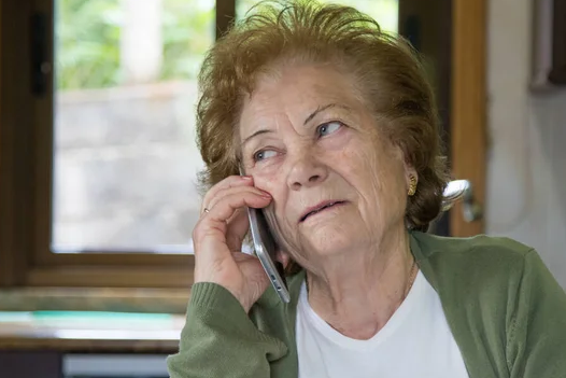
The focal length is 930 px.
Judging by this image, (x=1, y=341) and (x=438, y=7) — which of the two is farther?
(x=438, y=7)

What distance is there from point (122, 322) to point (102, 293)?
242mm

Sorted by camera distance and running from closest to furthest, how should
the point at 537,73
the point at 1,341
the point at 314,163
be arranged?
1. the point at 314,163
2. the point at 1,341
3. the point at 537,73

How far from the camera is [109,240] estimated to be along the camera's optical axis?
3025 mm

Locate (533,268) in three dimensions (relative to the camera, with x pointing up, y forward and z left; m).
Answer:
(-0.11, 1.32, -0.36)

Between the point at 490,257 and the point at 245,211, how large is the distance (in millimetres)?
390

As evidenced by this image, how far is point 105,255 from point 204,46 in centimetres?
73

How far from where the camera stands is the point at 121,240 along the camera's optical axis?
119 inches

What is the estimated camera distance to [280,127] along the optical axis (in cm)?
136

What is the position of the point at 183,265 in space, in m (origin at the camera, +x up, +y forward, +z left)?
(-0.23, 2.85, 0.31)

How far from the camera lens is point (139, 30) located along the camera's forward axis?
3203mm

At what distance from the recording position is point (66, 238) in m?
2.93

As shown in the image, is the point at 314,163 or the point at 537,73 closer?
the point at 314,163

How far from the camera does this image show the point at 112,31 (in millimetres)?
3209

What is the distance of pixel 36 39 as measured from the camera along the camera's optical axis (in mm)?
2782

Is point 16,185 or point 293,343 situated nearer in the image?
point 293,343

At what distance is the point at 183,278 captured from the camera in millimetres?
2813

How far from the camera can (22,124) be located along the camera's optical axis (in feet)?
9.09

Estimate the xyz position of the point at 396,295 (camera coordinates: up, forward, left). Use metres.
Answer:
(-0.16, 1.38, -0.17)

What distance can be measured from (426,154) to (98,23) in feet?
6.21

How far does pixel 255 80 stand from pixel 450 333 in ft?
1.54

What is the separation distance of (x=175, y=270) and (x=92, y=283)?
25 cm

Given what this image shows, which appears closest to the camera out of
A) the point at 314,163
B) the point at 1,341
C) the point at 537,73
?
the point at 314,163
